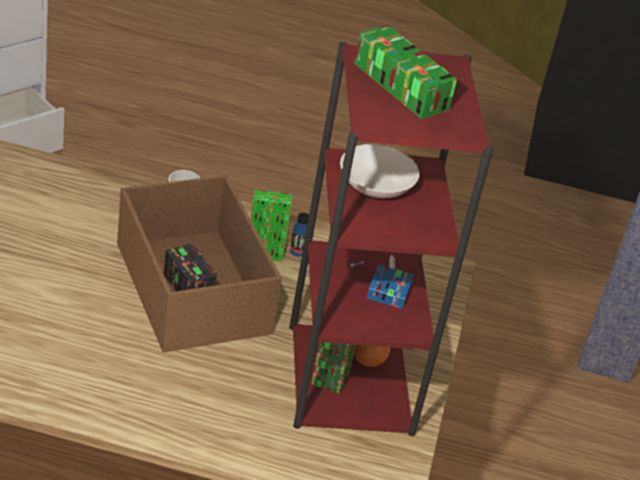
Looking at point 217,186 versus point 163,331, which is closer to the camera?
point 163,331

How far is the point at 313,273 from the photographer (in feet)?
9.596

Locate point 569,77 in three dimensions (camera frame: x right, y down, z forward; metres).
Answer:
(0.828, -0.539, 4.598)

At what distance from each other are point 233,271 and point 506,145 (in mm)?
1969

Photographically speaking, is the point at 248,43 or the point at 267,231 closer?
the point at 267,231

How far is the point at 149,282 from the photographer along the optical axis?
307.6 centimetres

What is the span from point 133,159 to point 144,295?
1554 mm

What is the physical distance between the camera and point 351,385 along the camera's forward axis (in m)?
3.038

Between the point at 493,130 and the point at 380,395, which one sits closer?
the point at 380,395

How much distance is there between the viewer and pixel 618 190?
482.0 cm

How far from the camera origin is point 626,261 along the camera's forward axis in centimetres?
385.7

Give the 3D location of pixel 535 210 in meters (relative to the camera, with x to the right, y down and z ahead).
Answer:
(0.735, -0.101, 4.722)

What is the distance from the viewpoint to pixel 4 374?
9.624 feet

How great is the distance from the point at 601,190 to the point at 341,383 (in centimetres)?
212.3

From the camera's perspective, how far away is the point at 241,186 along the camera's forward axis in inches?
180.70

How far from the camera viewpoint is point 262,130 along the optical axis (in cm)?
485.5

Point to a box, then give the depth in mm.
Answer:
[405, 71], 2528 mm

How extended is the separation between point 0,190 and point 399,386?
1114 millimetres
